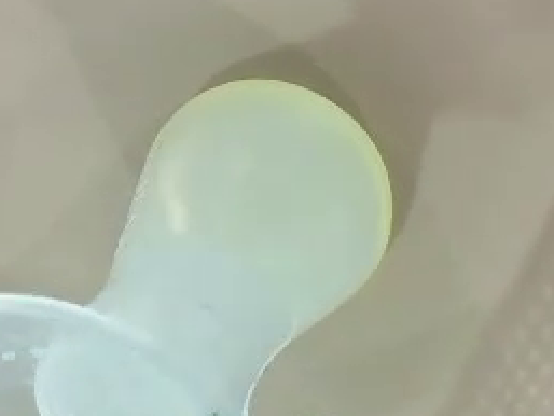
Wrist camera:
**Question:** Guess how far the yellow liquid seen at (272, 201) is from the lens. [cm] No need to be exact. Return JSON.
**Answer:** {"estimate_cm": 30}

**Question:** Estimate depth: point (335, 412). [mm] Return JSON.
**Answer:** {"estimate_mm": 366}

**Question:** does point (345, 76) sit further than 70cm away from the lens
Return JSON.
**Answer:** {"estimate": false}

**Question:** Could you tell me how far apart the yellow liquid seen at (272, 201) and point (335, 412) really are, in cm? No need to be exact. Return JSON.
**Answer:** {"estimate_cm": 12}

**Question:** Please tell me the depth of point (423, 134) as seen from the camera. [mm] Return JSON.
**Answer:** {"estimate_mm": 313}

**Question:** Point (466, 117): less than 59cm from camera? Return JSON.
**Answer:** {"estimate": true}

